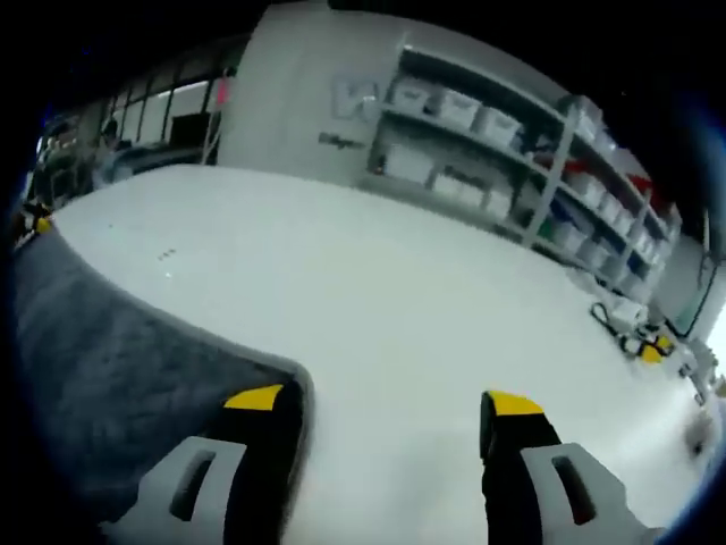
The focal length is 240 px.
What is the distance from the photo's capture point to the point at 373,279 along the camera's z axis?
0.866 ft

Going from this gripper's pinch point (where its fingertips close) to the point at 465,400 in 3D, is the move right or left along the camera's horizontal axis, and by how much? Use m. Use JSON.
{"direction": "right", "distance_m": 0.050}

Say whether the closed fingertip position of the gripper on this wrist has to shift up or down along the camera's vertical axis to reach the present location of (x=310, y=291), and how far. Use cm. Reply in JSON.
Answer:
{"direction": "up", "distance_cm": 4.8}

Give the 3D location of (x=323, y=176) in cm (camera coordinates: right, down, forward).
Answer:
(-55.5, -106.8, 220.2)

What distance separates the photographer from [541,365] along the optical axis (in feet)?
0.671

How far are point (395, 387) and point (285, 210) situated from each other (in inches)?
13.97

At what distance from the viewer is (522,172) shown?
6.504ft

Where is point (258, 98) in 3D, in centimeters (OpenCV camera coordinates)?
(-122.3, -186.5, 165.7)

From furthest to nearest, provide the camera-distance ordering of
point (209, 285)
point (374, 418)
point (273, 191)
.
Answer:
point (273, 191) → point (209, 285) → point (374, 418)

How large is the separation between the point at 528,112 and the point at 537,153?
54.7 cm

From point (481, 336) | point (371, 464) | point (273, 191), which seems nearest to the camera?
point (371, 464)

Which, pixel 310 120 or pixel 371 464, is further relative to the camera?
pixel 310 120

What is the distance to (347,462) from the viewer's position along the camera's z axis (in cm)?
9.8

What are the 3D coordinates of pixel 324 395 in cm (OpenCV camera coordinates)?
(-3.2, 6.7, 13.1)

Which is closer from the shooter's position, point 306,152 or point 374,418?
point 374,418

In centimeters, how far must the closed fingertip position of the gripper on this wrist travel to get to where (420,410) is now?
3.1

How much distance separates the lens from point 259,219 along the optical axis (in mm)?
326

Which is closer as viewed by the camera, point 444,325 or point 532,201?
point 444,325

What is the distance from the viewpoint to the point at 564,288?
0.487m

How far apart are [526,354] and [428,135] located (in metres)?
2.298

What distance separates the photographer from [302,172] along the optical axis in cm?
216.6

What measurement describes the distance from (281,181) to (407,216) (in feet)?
1.204

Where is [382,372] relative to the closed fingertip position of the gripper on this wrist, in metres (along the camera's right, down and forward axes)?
(-0.009, 0.006, 0.030)

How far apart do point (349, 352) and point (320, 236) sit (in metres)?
0.205

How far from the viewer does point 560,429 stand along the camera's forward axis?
0.131 metres

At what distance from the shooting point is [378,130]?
6.391 feet

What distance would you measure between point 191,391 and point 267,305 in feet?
0.323
